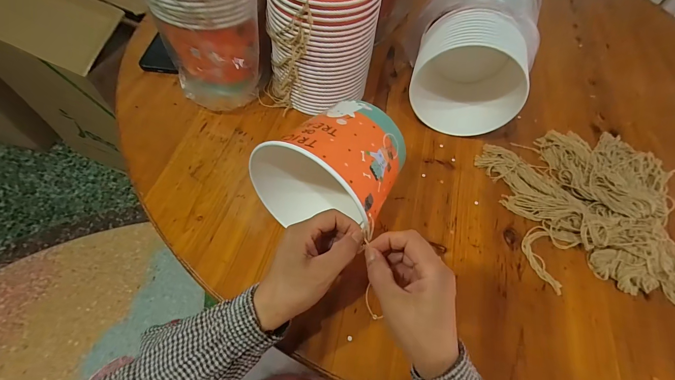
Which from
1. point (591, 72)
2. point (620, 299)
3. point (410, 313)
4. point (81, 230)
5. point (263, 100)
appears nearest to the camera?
point (410, 313)

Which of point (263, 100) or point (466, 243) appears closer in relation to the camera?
point (466, 243)

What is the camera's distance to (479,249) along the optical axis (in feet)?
1.404

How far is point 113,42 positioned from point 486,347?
3.374 feet

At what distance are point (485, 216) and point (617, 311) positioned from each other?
195 millimetres

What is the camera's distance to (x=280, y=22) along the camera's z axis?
16.75 inches

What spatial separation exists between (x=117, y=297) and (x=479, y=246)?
1174 millimetres

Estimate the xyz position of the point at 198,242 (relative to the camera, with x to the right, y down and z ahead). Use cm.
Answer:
(-18.1, 6.9, 40.2)

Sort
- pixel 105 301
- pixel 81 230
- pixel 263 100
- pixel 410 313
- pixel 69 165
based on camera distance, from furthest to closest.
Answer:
pixel 69 165 → pixel 81 230 → pixel 105 301 → pixel 263 100 → pixel 410 313

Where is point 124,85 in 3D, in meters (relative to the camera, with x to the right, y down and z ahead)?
(-0.374, -0.183, 0.540)

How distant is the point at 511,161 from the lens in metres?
0.493

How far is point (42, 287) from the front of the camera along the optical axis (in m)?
1.057

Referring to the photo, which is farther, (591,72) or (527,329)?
(591,72)

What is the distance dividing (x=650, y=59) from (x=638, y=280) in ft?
1.866

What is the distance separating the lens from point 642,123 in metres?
0.583

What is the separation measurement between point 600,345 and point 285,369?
0.435m

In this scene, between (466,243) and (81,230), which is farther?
(81,230)

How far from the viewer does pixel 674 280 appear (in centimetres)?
41.0

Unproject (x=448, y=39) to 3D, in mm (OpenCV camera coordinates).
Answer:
(159, -216, 442)

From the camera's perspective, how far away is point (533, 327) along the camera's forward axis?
0.379 m

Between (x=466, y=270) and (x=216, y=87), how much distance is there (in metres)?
0.467

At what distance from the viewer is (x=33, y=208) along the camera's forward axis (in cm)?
120.9

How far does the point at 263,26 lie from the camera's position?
462 millimetres
